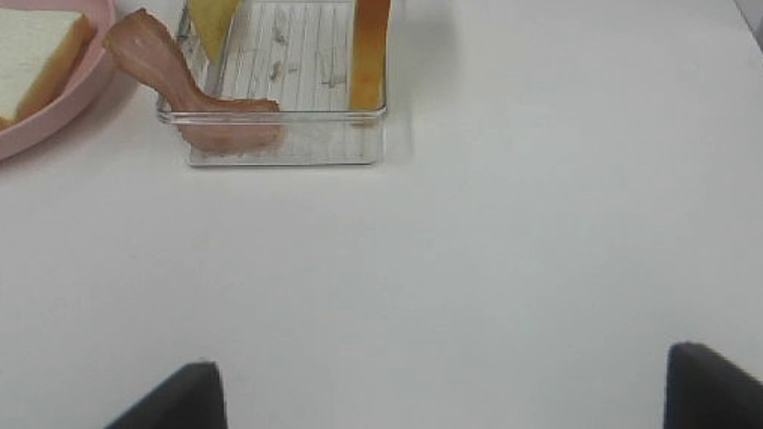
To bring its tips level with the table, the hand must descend 23.1cm.
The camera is 34.4cm above the table.
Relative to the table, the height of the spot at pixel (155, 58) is 6.4cm.
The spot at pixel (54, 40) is 2.4cm above the table.
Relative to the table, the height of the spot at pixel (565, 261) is 0.0cm.
